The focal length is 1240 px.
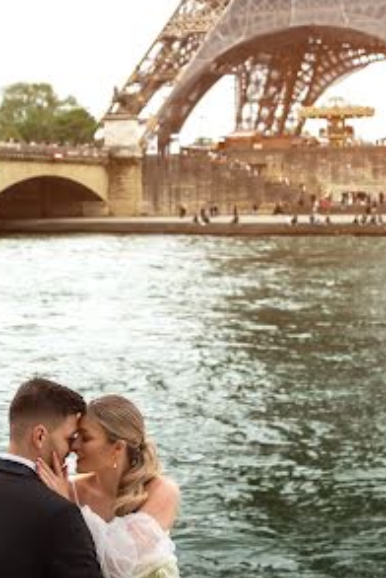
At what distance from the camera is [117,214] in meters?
75.8

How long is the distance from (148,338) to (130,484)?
55.4ft

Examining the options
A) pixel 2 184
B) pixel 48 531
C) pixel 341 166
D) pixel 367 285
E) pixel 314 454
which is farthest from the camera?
pixel 341 166

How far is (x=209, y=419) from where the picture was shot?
14309mm

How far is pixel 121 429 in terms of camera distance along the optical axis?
4.74 meters

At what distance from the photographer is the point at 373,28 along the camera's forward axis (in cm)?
7628

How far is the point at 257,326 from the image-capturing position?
22.6 m

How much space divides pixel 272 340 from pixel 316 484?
955cm

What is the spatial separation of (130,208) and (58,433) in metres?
70.9

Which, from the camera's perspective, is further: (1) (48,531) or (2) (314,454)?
(2) (314,454)

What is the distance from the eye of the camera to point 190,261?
1610 inches

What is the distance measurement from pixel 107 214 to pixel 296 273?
138 ft

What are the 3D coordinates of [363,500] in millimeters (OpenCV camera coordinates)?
(1457, 1799, 10757)

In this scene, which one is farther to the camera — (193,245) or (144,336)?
(193,245)

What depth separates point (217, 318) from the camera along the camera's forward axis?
24.1m

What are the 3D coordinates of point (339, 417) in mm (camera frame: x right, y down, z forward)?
(1673, 1456, 14285)

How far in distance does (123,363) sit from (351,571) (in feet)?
33.1

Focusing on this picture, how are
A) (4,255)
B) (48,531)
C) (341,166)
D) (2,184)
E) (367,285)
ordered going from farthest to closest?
(341,166), (2,184), (4,255), (367,285), (48,531)

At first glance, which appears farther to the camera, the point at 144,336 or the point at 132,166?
the point at 132,166

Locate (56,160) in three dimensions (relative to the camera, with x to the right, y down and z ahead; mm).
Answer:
(-7592, -7097, 68583)

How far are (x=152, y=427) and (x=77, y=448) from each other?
9.15 m

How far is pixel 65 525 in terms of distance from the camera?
4668 mm

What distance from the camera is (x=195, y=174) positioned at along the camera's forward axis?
75623 millimetres
